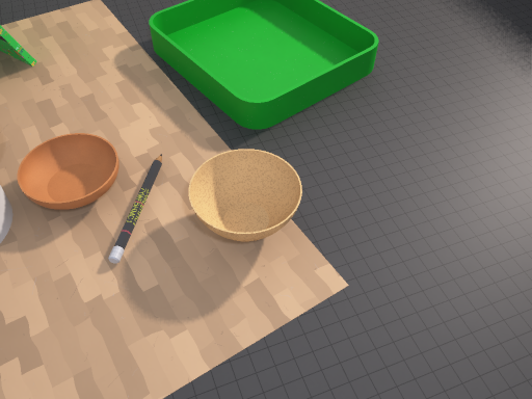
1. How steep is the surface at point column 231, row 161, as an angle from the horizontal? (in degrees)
70
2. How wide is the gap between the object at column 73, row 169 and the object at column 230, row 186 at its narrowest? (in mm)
71
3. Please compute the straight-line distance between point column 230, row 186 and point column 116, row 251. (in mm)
105
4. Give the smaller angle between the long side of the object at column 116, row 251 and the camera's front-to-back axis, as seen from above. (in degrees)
9
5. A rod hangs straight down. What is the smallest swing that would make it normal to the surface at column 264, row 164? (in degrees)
67
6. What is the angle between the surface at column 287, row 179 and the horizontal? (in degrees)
67
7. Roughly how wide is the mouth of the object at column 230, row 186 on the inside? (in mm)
84
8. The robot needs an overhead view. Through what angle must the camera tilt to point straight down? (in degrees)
40
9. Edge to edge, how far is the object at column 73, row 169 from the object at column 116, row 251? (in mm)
22
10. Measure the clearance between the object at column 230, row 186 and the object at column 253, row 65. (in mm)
72
